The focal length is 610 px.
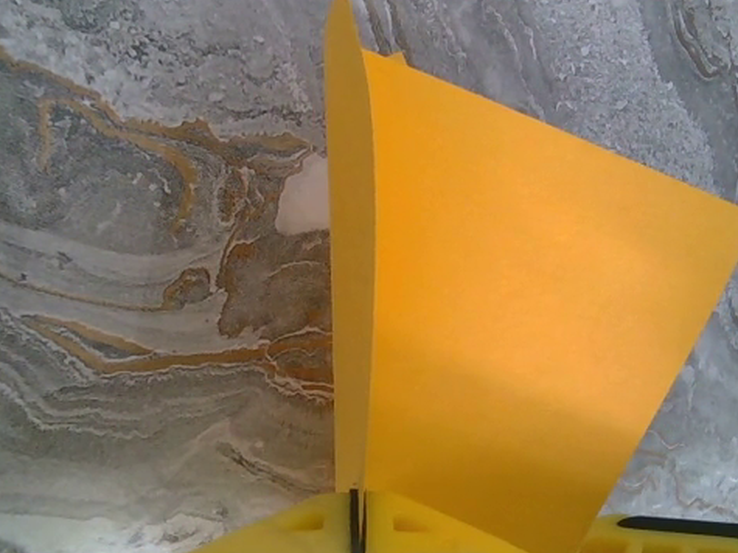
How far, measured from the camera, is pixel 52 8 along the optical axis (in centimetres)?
9.8

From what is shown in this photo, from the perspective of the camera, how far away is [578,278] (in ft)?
0.345

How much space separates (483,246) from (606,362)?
0.104ft

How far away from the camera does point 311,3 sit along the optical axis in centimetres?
12.7

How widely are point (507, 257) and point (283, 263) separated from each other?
46 millimetres

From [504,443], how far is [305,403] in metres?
0.042

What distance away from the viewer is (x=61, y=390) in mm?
100

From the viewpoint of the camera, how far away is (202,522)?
11.6 centimetres

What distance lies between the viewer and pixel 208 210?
0.378 ft

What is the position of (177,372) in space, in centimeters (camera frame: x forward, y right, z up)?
(11.2, -3.6, -1.8)

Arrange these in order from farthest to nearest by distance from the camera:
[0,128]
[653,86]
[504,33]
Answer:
[653,86] → [504,33] → [0,128]

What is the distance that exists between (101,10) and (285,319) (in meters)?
0.065

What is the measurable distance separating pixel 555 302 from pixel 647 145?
122 millimetres

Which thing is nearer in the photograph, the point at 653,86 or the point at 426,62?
the point at 426,62

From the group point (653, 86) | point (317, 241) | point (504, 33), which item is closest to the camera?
point (317, 241)

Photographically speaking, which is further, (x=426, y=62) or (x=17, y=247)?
(x=426, y=62)

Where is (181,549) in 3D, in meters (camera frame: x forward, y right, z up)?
(0.113, -0.036, -0.052)

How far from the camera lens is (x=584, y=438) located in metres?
0.114

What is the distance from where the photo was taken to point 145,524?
0.359 feet

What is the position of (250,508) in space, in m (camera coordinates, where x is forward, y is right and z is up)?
(0.122, -0.024, -0.048)

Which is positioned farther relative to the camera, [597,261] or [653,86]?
[653,86]

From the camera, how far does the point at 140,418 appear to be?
0.355 feet
